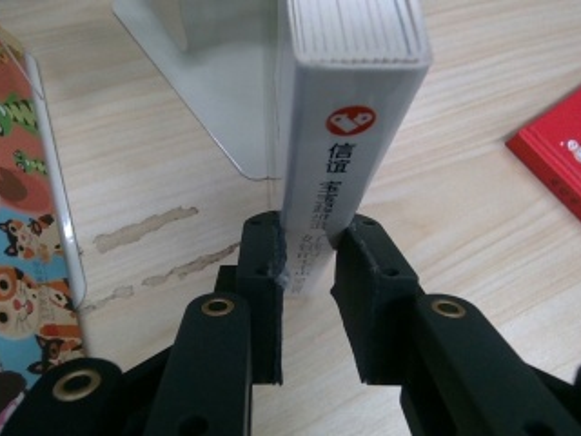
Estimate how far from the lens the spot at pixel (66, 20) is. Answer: 20.3 centimeters
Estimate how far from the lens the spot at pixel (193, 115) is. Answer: 19.1 centimeters
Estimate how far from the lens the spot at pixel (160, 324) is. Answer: 15.3 centimeters
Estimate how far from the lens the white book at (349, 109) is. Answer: 5.7 centimeters
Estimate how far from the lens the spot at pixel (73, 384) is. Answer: 5.7 centimeters
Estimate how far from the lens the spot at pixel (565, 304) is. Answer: 18.0 centimeters
